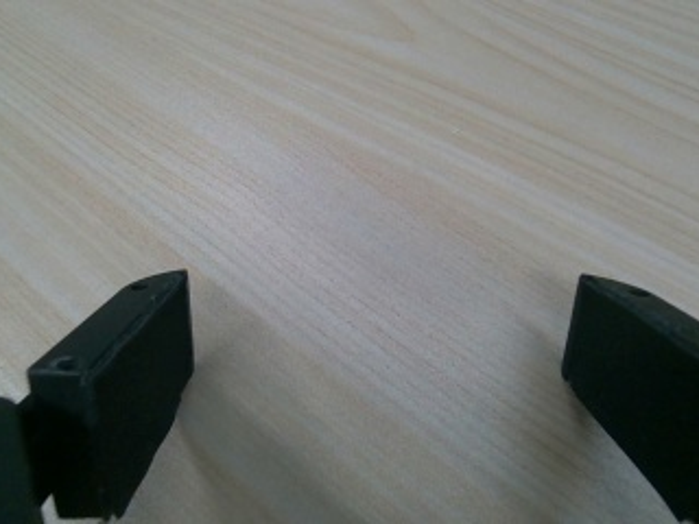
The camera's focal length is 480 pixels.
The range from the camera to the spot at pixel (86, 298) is 4.3 inches.
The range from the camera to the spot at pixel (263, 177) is 5.0 inches.
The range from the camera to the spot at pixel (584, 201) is 5.0 inches.
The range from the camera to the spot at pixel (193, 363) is 4.1 inches.
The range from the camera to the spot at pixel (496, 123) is 5.5 inches.
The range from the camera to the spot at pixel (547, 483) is 3.7 inches.
